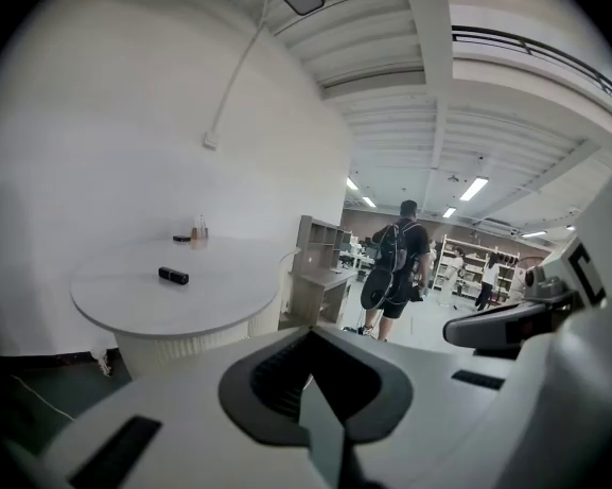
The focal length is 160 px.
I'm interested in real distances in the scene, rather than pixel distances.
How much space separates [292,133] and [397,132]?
1.782m

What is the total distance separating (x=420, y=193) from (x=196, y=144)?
5.147 m

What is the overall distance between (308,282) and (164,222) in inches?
49.40

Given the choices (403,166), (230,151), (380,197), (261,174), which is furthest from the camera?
(380,197)

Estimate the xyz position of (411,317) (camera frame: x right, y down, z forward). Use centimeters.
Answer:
(193.1, 133.0, 245.6)

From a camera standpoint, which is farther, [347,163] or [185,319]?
[347,163]

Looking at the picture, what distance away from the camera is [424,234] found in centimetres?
137.9

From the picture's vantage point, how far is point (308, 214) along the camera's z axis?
1688mm

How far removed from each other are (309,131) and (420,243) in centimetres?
156.3

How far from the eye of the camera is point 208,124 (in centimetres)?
72.3

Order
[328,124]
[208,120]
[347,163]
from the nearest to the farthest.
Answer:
[208,120] < [328,124] < [347,163]

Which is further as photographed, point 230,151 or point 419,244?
point 419,244

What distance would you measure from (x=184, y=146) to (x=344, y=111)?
2.106 meters

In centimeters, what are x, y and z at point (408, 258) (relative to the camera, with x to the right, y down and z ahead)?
(103.4, 13.1, 144.2)

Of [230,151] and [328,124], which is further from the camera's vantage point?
[328,124]

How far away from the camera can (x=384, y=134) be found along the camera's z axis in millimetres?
2089

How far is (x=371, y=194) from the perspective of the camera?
4599 mm

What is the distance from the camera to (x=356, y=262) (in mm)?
4350

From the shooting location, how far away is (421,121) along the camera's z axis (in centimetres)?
153.9

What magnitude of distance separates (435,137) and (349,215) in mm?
3742

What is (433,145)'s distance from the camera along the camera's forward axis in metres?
1.904

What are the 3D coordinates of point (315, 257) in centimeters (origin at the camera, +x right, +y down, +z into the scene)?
(11.9, 16.0, 199.3)

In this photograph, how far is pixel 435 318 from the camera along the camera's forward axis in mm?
2451
